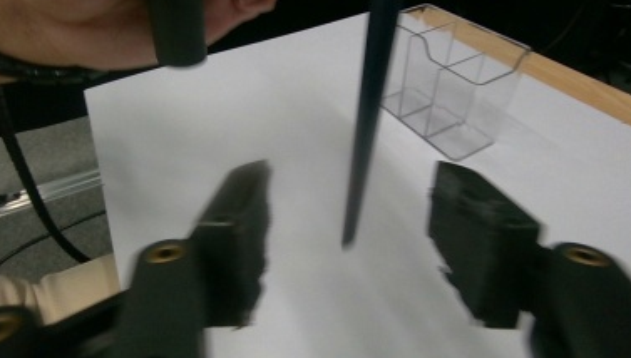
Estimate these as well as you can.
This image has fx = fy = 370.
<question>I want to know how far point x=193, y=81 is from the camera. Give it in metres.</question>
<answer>0.484</answer>
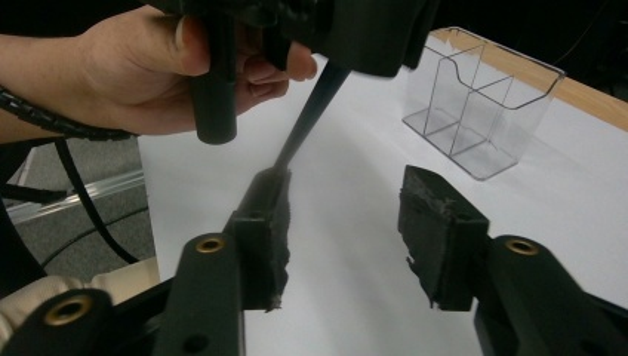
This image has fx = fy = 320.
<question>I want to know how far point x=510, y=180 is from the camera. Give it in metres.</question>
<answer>0.322</answer>
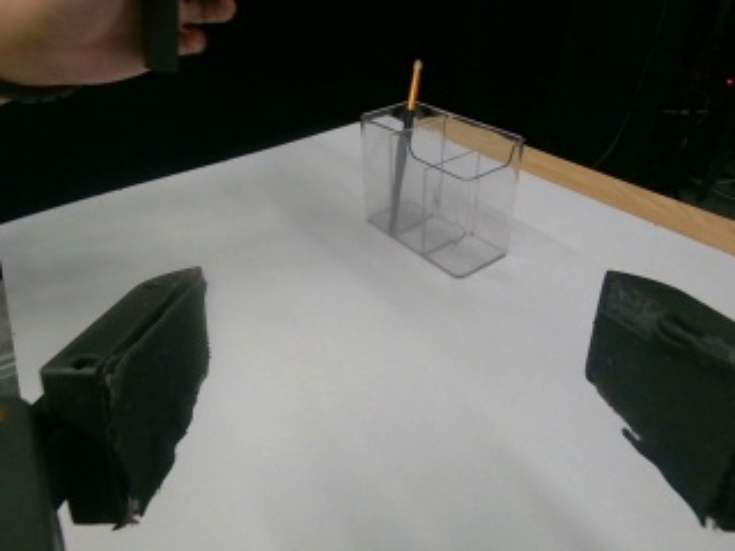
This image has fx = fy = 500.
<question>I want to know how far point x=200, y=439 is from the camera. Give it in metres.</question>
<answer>0.285</answer>
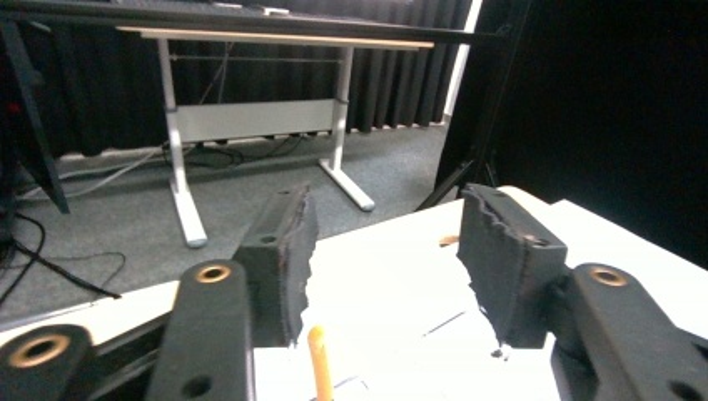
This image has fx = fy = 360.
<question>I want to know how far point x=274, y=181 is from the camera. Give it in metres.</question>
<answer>1.809</answer>
